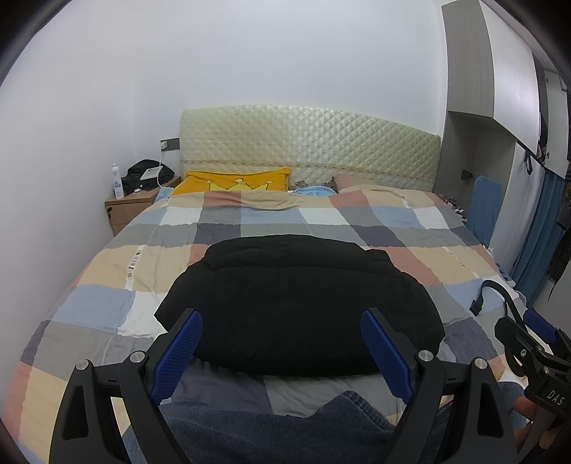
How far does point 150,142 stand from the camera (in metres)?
1.248

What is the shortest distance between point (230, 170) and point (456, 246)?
4.335ft

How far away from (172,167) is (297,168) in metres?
0.900

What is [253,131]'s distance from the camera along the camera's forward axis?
115.6cm

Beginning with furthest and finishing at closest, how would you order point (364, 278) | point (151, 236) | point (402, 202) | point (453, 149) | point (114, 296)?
1. point (453, 149)
2. point (402, 202)
3. point (151, 236)
4. point (114, 296)
5. point (364, 278)

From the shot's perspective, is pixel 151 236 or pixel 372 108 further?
pixel 372 108

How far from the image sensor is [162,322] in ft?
0.925

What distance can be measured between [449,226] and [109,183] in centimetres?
207.3

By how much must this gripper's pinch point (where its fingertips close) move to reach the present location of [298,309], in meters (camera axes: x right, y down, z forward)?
(0.024, 0.056, 0.192)

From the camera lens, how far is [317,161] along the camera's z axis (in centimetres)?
124.6

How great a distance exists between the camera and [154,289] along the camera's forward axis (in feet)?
1.671

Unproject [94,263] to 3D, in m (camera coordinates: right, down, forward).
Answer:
(-0.672, 0.050, 0.565)

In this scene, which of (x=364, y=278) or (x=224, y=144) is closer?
(x=364, y=278)

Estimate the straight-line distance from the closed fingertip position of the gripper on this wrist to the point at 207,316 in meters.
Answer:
0.212

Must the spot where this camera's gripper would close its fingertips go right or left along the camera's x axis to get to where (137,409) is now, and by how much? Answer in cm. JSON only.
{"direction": "left", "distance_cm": 4.4}

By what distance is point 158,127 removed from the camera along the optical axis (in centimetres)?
118.9

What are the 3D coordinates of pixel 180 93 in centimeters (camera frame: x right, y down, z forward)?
(-67.9, -103.5, 106.4)

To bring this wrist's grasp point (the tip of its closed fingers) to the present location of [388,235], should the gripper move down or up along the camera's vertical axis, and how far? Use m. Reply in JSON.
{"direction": "up", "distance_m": 0.093}

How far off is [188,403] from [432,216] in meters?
1.271

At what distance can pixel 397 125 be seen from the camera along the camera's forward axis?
1089mm

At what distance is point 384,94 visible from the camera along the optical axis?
105.8 cm

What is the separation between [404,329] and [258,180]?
1.010 meters

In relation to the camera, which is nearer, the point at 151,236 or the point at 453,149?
the point at 151,236

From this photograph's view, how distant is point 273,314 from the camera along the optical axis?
1.038 ft

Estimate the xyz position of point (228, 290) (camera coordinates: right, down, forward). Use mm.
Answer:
(-86, 64, 335)

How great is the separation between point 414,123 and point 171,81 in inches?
66.55

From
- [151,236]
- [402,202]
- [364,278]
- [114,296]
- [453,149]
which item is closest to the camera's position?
[364,278]
